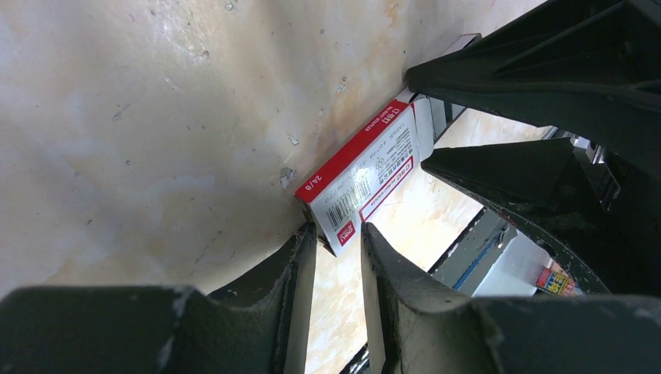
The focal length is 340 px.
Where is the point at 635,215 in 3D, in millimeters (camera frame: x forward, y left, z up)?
(128, -115, -11)

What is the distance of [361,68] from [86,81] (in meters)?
0.096

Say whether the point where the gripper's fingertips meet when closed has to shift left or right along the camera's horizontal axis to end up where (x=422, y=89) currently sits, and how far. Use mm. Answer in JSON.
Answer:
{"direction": "right", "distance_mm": 40}

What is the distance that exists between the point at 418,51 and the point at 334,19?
2.34 inches

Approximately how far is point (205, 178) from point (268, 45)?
0.154ft

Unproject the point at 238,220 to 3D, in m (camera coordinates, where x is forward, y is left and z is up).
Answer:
(0.123, 0.035, -0.012)

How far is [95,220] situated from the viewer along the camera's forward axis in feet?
0.292

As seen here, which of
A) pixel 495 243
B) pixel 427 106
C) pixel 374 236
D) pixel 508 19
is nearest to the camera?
pixel 374 236

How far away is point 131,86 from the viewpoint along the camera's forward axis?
0.276ft

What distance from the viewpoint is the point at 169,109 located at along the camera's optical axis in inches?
3.64

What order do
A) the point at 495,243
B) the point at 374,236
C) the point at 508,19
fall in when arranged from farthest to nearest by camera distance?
the point at 495,243 → the point at 508,19 → the point at 374,236

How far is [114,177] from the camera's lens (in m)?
0.089

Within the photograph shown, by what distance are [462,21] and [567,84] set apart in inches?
3.86

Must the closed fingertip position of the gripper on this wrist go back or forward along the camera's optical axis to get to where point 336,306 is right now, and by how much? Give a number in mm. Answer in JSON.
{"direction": "forward", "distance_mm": 45}

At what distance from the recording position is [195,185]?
0.347 ft

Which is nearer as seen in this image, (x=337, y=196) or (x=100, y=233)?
(x=100, y=233)

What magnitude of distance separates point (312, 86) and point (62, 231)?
0.088m

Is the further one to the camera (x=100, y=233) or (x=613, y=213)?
(x=613, y=213)

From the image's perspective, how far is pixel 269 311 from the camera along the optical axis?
5.7 centimetres

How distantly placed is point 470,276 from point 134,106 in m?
0.353

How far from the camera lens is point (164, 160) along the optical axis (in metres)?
0.096

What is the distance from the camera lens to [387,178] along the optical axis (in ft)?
0.528

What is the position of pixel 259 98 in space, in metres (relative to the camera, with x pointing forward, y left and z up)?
(0.111, 0.025, 0.029)

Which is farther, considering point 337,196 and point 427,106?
point 427,106

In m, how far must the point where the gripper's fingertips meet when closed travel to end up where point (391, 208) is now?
0.060

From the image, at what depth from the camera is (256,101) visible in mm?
111

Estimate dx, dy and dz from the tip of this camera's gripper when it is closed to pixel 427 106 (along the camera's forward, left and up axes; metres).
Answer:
(0.016, -0.045, 0.059)
